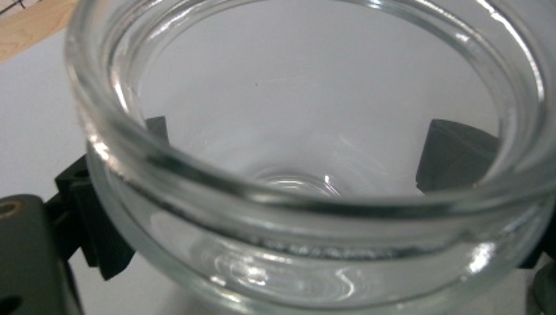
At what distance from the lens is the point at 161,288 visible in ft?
0.39

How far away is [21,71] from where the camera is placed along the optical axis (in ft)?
0.63

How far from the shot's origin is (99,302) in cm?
11.3

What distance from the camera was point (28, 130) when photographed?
0.535 ft

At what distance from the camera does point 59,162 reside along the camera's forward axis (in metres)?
0.15

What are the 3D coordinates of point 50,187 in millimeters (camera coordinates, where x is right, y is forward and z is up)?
(-114, 142, -15)

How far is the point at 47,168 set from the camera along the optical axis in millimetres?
149

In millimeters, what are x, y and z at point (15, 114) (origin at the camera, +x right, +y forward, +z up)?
(-158, 170, 26)

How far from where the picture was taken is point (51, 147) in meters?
0.16

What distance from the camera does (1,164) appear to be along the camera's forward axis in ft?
0.49

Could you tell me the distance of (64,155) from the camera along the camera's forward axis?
0.15m
